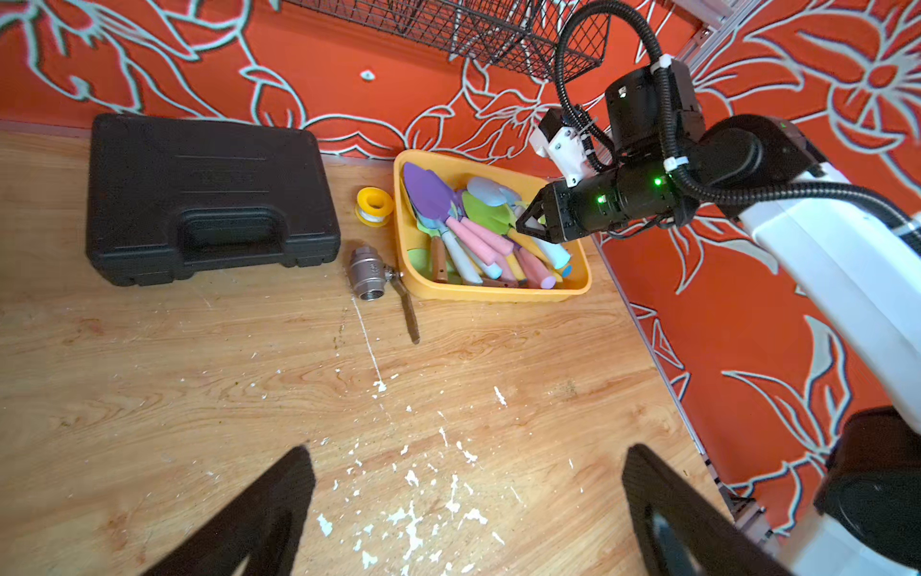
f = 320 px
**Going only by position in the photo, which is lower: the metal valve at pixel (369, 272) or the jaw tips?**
the jaw tips

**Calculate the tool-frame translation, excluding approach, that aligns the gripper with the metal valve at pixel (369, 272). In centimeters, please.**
left 13.0 centimeters; down 10.2 centimeters

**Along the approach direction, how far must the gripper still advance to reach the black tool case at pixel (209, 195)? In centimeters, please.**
approximately 30.9 centimeters

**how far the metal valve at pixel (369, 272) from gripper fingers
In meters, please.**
approximately 0.369 meters

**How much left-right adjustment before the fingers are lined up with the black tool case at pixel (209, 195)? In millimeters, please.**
left 295 millimeters

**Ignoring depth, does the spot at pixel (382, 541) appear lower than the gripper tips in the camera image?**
yes

